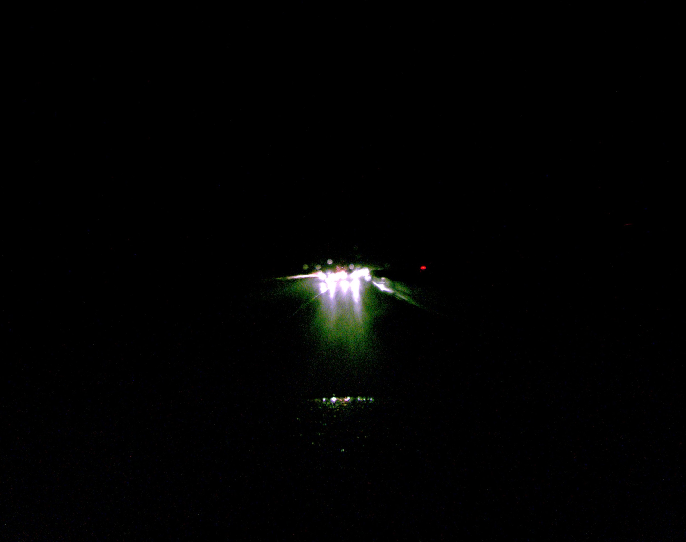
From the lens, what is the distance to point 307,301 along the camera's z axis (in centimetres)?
1341

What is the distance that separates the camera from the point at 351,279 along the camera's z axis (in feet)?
143

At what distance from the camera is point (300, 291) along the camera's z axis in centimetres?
2030

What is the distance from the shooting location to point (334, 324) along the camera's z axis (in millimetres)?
7511

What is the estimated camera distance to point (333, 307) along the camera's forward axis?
434 inches

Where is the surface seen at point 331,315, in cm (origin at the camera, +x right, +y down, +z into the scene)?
(-47, 159, 910)

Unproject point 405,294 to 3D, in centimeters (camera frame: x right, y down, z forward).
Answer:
(332, 113, 1309)

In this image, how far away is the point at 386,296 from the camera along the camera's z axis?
49.1ft

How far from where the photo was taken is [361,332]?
106 cm

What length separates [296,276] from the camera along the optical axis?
178ft

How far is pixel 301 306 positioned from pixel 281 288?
13915 millimetres

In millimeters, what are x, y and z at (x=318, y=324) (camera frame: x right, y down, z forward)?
(-831, 1618, 7767)

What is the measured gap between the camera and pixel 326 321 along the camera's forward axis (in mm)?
8037

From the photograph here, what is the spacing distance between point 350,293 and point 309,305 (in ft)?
19.1
